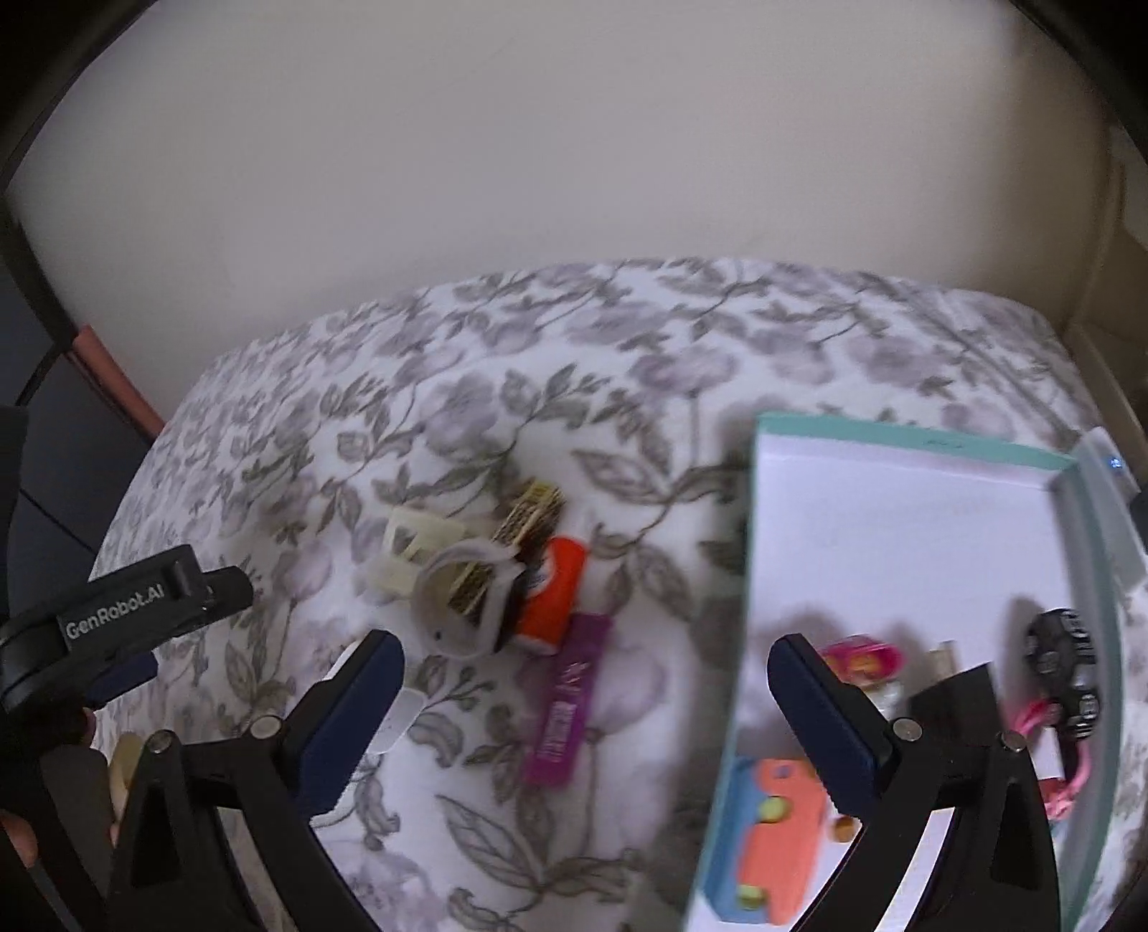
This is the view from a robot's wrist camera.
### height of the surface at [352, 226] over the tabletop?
Approximately 9.9 centimetres.

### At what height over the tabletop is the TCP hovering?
Approximately 6.5 centimetres.

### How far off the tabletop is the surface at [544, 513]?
Approximately 1.5 centimetres.

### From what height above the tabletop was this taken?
Approximately 19.1 centimetres.

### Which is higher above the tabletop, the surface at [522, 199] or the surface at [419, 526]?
The surface at [522, 199].

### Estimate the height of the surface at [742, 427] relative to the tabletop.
Approximately 0.0 centimetres.

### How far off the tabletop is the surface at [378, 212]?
Approximately 10.2 centimetres.

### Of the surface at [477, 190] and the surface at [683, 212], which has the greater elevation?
The surface at [477, 190].

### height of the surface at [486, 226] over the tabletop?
Approximately 5.0 centimetres.

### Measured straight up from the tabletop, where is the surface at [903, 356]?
Approximately 0.0 centimetres.

